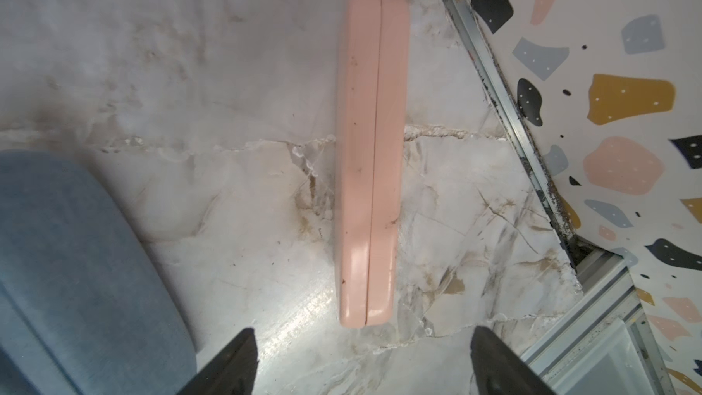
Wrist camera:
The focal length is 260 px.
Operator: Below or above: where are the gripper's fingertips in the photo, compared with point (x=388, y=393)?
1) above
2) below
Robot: 1) above
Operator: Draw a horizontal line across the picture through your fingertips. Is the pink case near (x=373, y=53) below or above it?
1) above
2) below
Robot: 1) above
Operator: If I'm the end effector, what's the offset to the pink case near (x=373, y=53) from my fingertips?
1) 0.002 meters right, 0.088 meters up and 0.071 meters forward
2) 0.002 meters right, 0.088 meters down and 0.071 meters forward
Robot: 1) 0.002 meters right, 0.088 meters up and 0.071 meters forward
